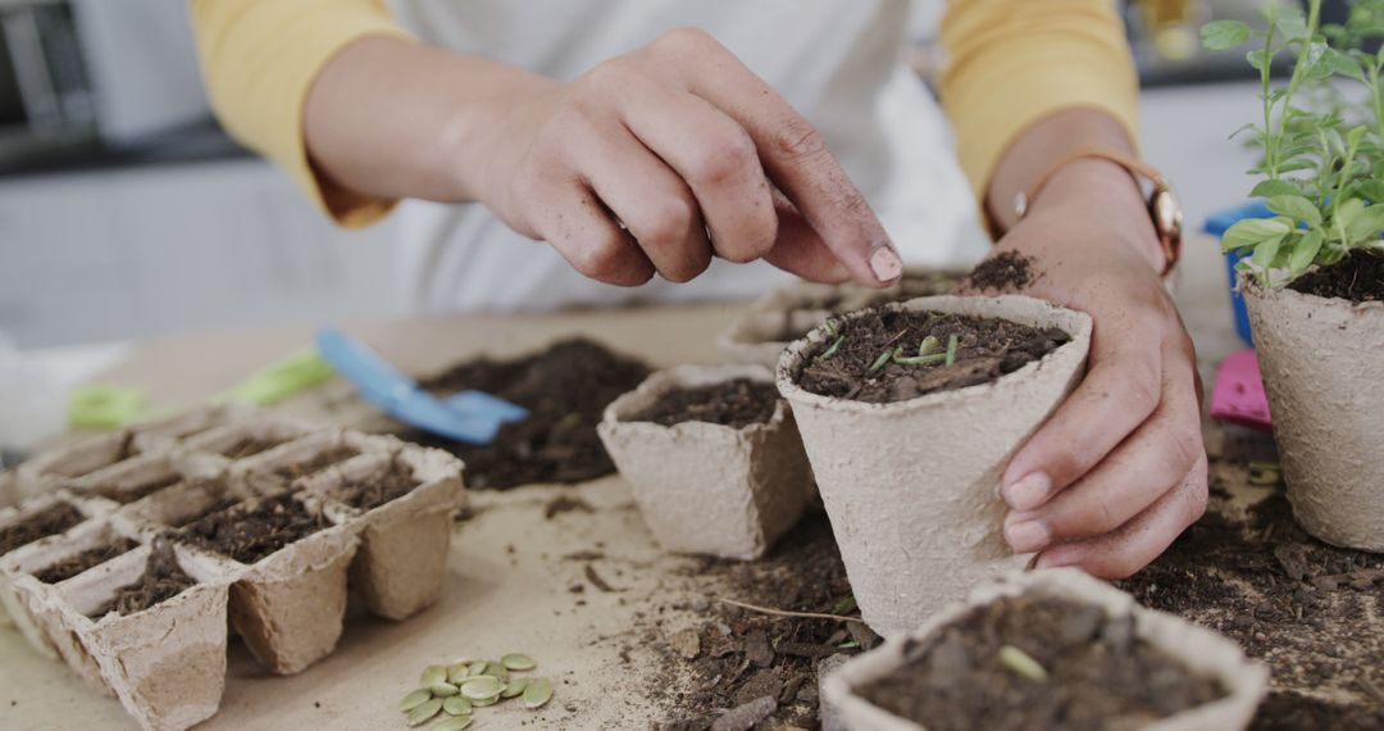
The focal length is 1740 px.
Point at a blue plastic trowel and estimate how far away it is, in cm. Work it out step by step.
Position in the image: (411, 398)
Opposite edges: (317, 350), (522, 420)
Size in the image = sqrt((522 - 317)^2 + (420 - 350)^2) = 217 px
Physical size ≈ 8.4 cm
Depth = focal length * physical size / size in the image = 1740 * 8.4 / 217 = 67.4 cm
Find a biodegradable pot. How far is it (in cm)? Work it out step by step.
Position in the image: (928, 467)
Opposite edges: (855, 599), (1030, 298)
Size in the image = sqrt((1030 - 855)^2 + (599 - 298)^2) = 348 px
Physical size ≈ 8.8 cm
Depth = focal length * physical size / size in the image = 1740 * 8.8 / 348 = 44.0 cm
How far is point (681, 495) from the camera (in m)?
0.537
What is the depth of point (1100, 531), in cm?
43.7
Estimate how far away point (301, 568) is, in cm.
49.1
